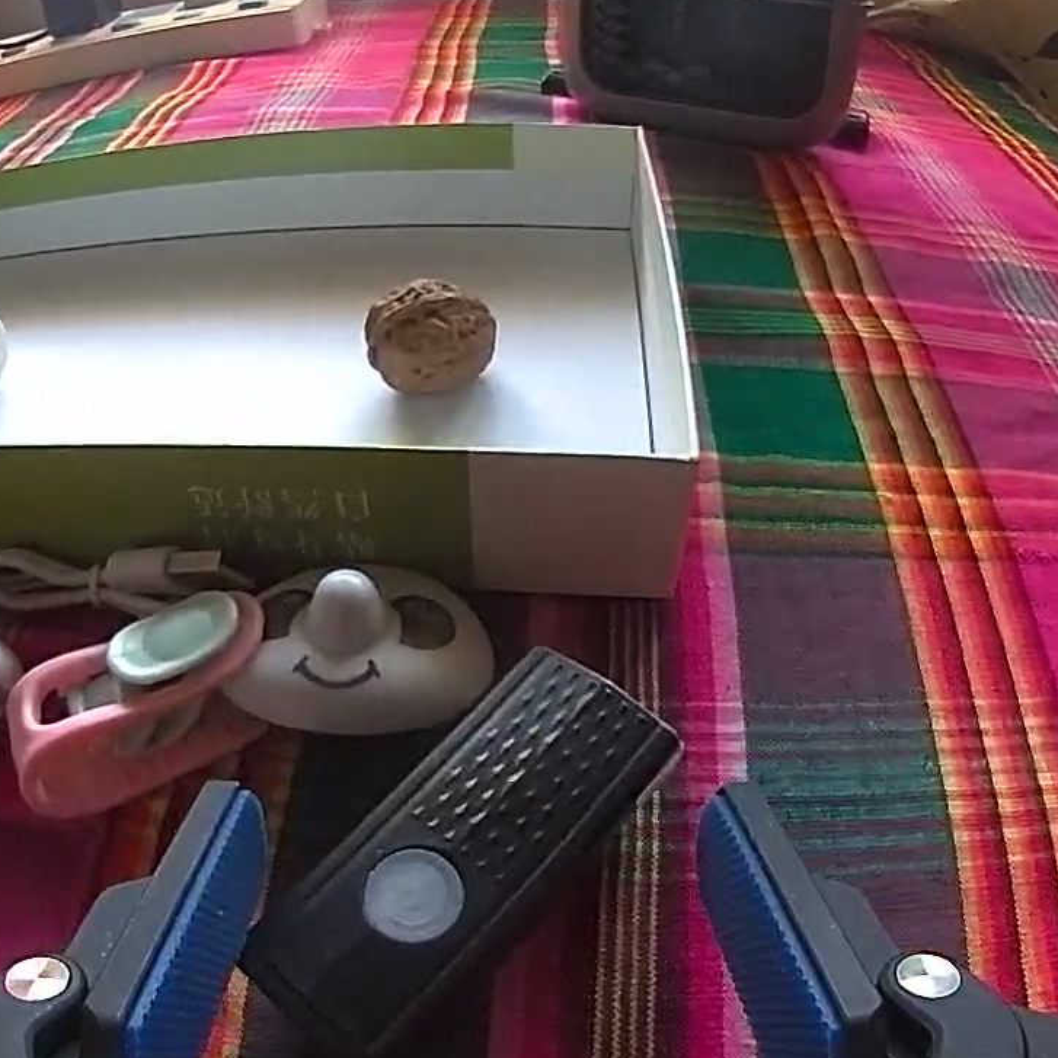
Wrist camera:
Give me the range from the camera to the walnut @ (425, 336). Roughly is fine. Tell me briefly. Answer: Maybe 19 cm.
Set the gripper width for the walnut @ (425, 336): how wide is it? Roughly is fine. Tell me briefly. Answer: The walnut @ (425, 336): about 3 cm.
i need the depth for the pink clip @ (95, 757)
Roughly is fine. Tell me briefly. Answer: Roughly 13 cm.
